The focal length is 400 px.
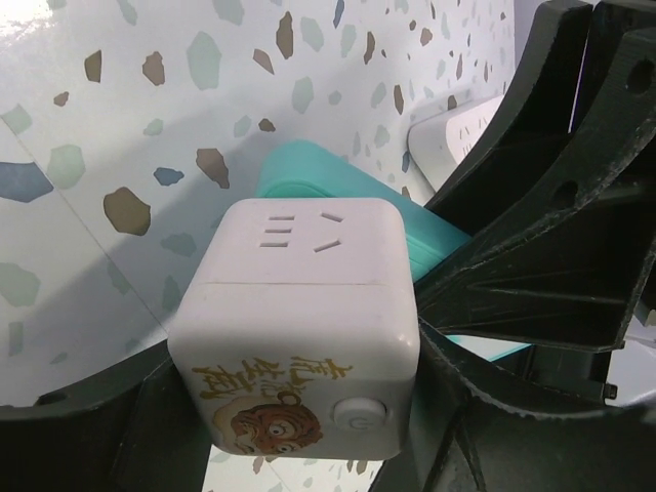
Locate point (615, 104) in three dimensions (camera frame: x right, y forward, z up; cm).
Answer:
(7.1, 10.0, 3.7)

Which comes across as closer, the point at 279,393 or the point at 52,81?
the point at 279,393

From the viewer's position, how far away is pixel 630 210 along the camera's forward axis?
0.115m

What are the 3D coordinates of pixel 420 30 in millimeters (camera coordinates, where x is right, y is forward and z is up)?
(63, 288, 159)

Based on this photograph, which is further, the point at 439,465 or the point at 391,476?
the point at 391,476

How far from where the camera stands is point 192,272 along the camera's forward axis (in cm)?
16.6

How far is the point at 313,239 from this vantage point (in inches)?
4.19

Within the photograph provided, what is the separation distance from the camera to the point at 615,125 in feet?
0.326

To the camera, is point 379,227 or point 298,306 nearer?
point 298,306

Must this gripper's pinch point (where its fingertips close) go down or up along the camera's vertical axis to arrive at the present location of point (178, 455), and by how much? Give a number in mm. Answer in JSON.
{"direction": "down", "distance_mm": 25}

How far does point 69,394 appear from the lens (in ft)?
0.243

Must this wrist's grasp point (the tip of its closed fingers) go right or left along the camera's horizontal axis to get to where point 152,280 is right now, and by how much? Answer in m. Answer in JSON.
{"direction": "left", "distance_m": 0.062}

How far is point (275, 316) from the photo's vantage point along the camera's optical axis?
8.6 centimetres

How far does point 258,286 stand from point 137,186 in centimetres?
7.9

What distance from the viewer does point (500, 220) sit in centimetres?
13.0

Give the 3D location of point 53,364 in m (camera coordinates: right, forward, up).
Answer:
(-0.092, 0.129, -0.038)

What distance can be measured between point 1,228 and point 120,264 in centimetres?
3.6

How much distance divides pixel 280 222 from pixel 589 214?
9.3 centimetres

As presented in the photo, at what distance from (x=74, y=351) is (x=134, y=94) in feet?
0.294

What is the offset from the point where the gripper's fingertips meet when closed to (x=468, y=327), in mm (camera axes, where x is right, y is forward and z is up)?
(59, 4, -5)

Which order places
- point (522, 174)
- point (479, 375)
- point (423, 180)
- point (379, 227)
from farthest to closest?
point (423, 180), point (522, 174), point (379, 227), point (479, 375)

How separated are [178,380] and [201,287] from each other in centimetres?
2.3

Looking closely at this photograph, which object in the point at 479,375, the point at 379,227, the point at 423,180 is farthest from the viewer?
the point at 423,180

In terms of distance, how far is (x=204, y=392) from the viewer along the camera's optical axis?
3.79 inches

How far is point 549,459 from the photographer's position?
49 mm

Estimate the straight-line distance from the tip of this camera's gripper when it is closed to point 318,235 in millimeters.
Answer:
50

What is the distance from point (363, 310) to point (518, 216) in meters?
0.066
